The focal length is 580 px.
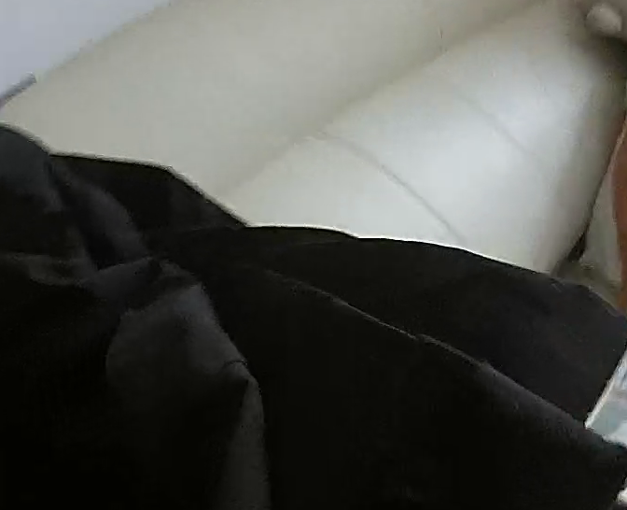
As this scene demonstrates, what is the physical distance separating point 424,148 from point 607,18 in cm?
57.2

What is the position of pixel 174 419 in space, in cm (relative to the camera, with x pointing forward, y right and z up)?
(11.5, -3.0, -3.4)

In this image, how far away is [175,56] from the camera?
2.374 ft

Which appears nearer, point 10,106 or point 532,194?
point 10,106

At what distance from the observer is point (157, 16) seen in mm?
744

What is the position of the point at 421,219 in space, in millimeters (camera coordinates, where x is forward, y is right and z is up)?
(758, 142, 50)

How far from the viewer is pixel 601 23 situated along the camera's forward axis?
982 millimetres

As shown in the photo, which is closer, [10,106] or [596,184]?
[10,106]

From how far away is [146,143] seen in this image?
0.690 meters

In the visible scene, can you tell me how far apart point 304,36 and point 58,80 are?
343 mm

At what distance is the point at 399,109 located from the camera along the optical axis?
0.825m

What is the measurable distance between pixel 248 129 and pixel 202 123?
62mm

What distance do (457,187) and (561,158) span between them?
0.838ft

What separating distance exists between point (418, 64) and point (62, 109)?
540mm

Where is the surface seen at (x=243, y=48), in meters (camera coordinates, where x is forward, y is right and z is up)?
(0.761, -0.089, 0.293)

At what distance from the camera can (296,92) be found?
785 mm

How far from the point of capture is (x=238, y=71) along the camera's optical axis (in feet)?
2.469

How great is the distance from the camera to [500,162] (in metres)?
0.848

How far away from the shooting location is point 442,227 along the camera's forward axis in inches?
30.37

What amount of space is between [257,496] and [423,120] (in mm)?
787
